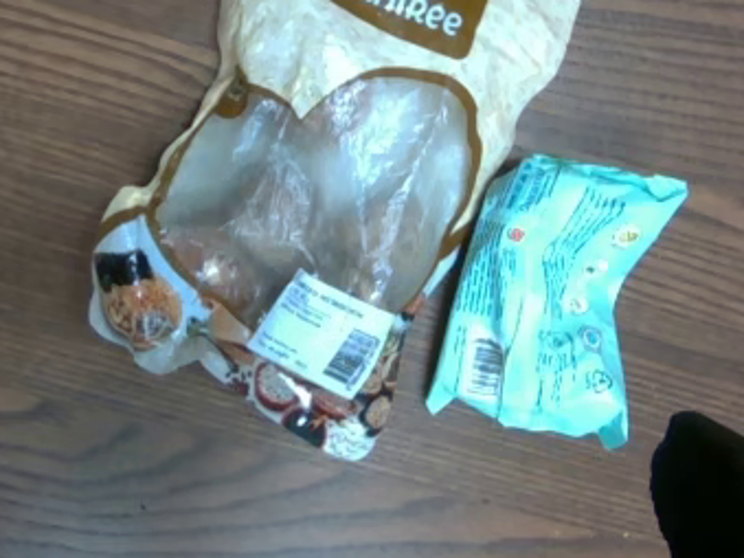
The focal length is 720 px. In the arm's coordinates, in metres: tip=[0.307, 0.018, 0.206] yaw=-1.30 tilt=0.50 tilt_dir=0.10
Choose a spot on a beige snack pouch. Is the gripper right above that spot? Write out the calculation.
Beige snack pouch: pixel (273, 258)
Where the gripper would land: (264, 294)
Gap right in the image: about 0.003 m
Gap up in the image: about 0.014 m
Image right, in the arm's axes = (cos(yaw), sin(yaw)) = (cos(-1.30), sin(-1.30)) = (0.267, -0.964)
Image up, in the arm's axes = (-sin(yaw), cos(yaw)) = (0.964, 0.267)
Move = gap right * image right + gap up * image up = 0.003 * (0.267, -0.964) + 0.014 * (0.964, 0.267) = (0.014, 0.001) m
Target = tip + move = (0.307, 0.018) + (0.014, 0.001) = (0.321, 0.019) m
Distance to move = sqrt(0.014^2 + 0.001^2) = 0.014 m
Lined up (within 0.02 m)? 0.014 < 0.02, so yes
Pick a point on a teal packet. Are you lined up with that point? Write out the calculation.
Teal packet: pixel (576, 218)
Where the gripper would land: (264, 294)
Gap right in the image: about 0.124 m
Gap up in the image: about 0.031 m
Image right, in the arm's axes = (cos(yaw), sin(yaw)) = (cos(-1.30), sin(-1.30)) = (0.267, -0.964)
Image up, in the arm's axes = (-sin(yaw), cos(yaw)) = (0.964, 0.267)
Move = gap right * image right + gap up * image up = 0.124 * (0.267, -0.964) + 0.031 * (0.964, 0.267) = (0.063, -0.111) m
Target = tip + move = (0.307, 0.018) + (0.063, -0.111) = (0.370, -0.093) m
Distance to move = sqrt(0.063^2 + (-0.111)^2) = 0.128 m
Lined up (within 0.02 m)? 0.128 >= 0.02, so no
